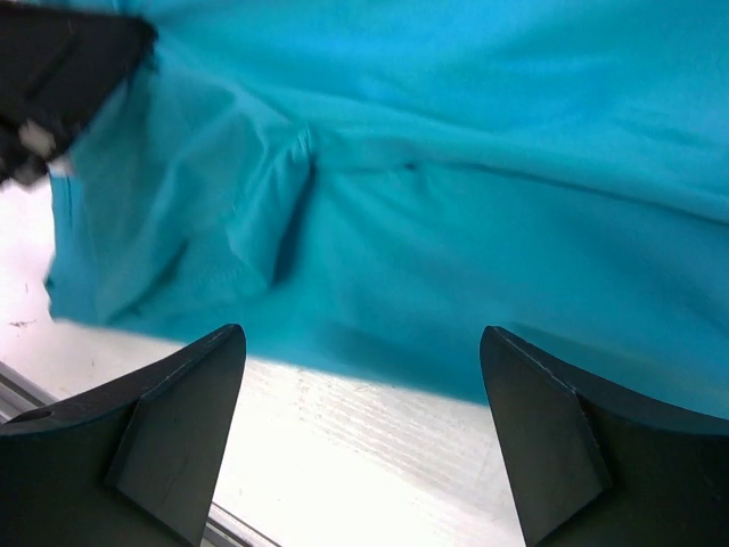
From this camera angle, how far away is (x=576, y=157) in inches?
6.46

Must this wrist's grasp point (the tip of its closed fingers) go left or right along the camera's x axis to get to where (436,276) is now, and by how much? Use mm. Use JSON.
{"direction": "right", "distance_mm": 35}

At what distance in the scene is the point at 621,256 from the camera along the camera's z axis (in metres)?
0.166

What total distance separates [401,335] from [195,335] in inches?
4.70

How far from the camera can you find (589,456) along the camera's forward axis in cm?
7.5

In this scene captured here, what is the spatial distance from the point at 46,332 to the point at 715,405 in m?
0.368

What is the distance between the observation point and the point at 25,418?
0.074 m

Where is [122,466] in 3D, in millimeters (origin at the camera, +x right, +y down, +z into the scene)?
(-41, 33, 76)

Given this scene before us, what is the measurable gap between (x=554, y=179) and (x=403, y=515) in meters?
0.170

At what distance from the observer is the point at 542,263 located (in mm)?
177

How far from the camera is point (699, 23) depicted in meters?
0.145

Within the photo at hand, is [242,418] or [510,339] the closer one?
[510,339]

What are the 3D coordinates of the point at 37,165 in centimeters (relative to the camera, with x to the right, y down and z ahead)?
(-13.7, -4.5, 18.7)

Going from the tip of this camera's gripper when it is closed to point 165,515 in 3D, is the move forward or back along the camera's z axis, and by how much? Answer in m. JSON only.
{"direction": "back", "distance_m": 0.057}

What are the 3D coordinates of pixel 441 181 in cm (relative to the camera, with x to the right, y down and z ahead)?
(3.4, -3.8, 19.0)

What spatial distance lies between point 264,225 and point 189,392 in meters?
0.120

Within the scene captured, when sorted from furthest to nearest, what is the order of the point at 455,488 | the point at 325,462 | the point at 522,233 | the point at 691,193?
the point at 325,462 → the point at 455,488 → the point at 522,233 → the point at 691,193

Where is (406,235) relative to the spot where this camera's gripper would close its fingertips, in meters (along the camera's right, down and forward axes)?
(0.022, -0.035, 0.048)

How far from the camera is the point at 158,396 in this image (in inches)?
3.51

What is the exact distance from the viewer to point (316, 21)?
0.646 feet

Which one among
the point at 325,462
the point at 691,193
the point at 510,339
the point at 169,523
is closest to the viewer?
the point at 169,523

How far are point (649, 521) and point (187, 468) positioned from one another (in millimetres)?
91

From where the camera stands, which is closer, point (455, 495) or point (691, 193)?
point (691, 193)

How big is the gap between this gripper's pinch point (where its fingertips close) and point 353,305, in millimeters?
59

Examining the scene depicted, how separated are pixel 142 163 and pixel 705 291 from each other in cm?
26.3

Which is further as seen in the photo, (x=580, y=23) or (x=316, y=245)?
(x=316, y=245)

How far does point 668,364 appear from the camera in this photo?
0.165m
